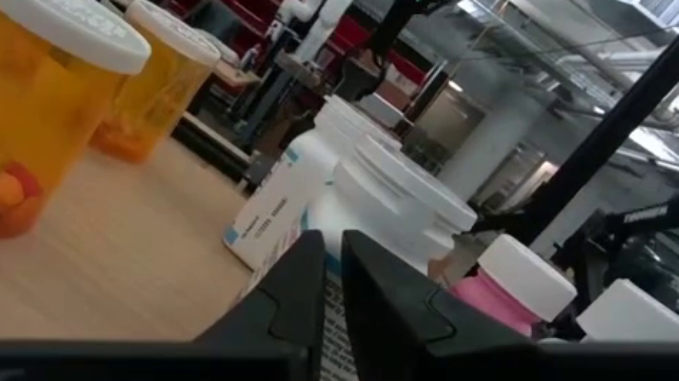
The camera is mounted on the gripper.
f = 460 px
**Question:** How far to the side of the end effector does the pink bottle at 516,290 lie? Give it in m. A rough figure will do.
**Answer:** Right 0.09 m.

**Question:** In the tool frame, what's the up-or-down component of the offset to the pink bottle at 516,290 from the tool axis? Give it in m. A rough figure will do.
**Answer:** Down 0.07 m.

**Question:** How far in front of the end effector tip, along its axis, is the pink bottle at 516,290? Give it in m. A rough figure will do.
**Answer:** 0.08 m.

